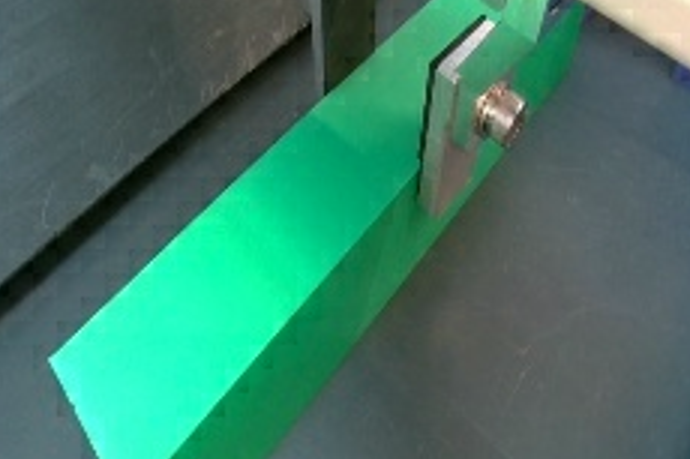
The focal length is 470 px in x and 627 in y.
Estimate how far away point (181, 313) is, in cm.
10.7
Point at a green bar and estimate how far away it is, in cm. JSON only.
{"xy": [190, 376], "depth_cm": 10.1}
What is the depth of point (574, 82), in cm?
20.1
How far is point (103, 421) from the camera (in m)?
0.096
